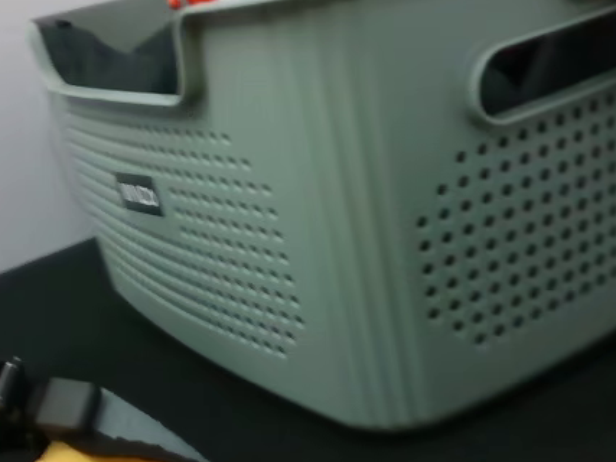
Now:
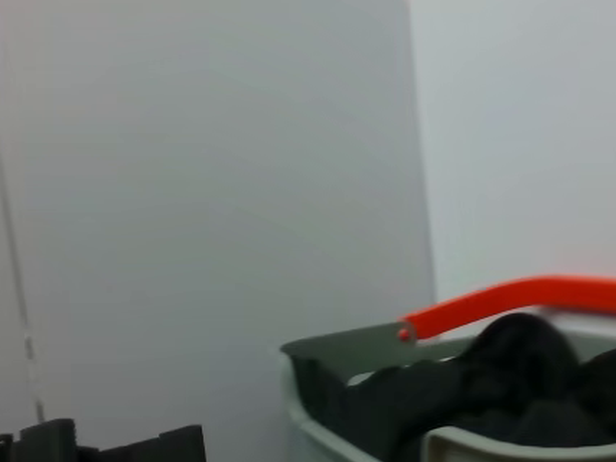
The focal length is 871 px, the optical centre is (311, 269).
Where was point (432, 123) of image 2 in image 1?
out of view
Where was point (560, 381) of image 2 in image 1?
hidden
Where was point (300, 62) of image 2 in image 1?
out of view
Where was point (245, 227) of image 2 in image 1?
out of view
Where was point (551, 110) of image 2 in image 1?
out of view
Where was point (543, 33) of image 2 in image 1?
out of view
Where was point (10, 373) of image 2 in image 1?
out of view
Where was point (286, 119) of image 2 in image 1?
out of view
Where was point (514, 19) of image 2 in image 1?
out of view
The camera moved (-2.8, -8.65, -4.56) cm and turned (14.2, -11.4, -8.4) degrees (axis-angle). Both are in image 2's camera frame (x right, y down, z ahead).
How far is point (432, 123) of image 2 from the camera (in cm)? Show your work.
Match in image 1: out of view, so can't triangulate
Estimated depth ≈ 84.0 cm
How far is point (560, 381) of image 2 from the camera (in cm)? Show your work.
Match in image 1: hidden, so can't triangulate
Estimated depth ≈ 65.7 cm
